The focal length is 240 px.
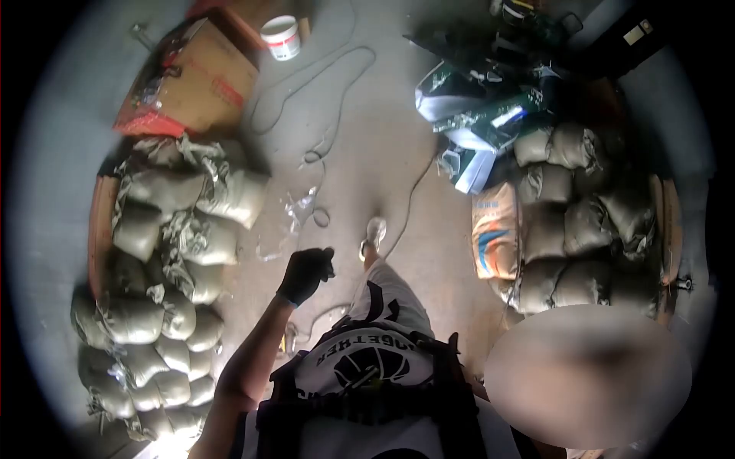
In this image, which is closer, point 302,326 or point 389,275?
point 389,275

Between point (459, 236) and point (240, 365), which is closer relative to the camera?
point (240, 365)

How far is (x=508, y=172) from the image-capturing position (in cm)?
119.4

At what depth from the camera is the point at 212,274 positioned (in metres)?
1.290

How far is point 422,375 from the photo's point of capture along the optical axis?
0.864ft

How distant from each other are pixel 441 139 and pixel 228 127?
1.426 meters

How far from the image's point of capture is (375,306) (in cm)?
49.5

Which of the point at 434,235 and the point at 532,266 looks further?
the point at 434,235

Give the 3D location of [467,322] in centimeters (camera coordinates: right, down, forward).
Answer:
(68.9, 60.5, 137.5)

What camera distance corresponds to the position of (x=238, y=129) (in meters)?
1.392

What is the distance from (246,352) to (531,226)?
1.470 meters

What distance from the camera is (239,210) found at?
4.258 ft

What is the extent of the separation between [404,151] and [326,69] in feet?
2.990

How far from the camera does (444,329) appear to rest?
136.5 centimetres

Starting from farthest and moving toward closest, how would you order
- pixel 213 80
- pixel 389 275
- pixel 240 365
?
pixel 213 80 > pixel 389 275 > pixel 240 365

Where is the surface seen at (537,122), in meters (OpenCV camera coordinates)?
(1.065, -0.671, 1.028)

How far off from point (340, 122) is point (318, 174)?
15.95 inches

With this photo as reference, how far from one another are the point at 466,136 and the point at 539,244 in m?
0.798

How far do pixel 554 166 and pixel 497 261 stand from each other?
71.1 cm

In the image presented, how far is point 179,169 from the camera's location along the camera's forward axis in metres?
1.046

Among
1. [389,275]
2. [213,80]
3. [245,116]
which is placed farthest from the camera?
[245,116]

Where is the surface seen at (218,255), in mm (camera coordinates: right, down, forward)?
(-931, 152, 1288)

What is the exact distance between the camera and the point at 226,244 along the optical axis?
4.374ft
